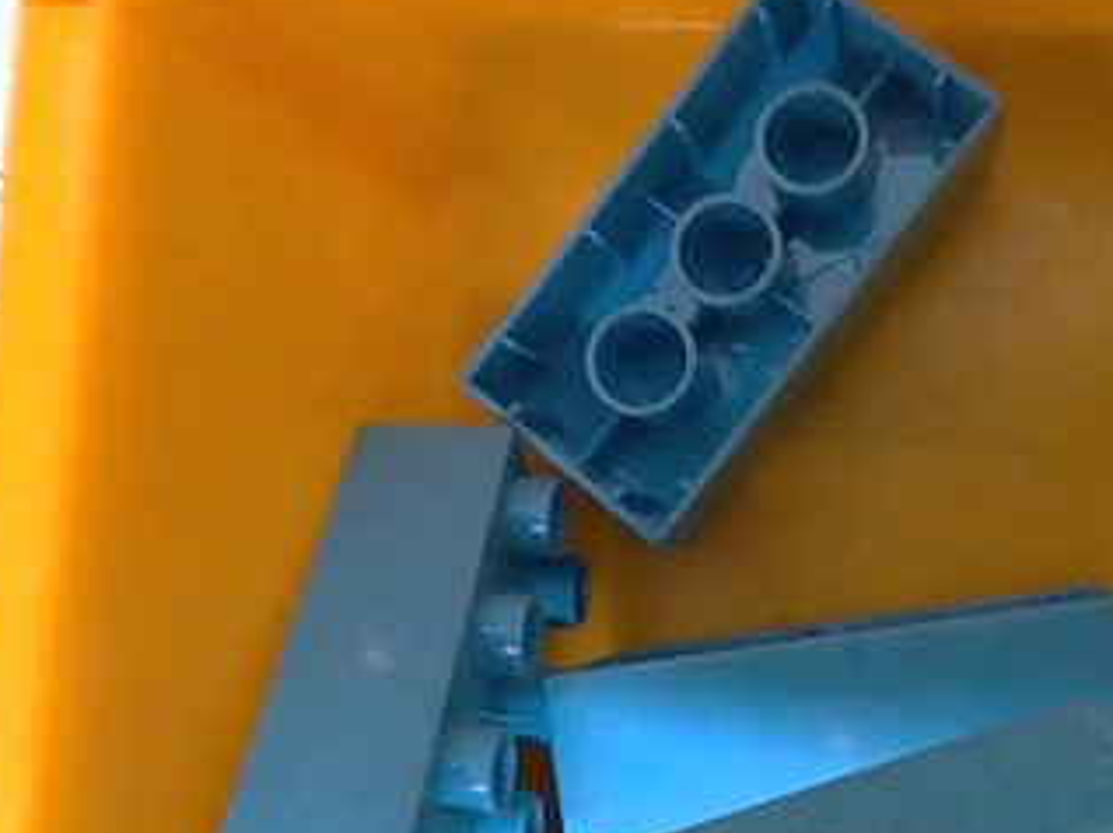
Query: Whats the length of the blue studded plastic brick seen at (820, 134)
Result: I'd say 6.3 cm.
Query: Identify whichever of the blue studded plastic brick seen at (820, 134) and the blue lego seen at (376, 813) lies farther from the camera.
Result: The blue studded plastic brick is further away.
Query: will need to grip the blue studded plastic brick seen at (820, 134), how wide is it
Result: Around 3.1 cm, I'd say.
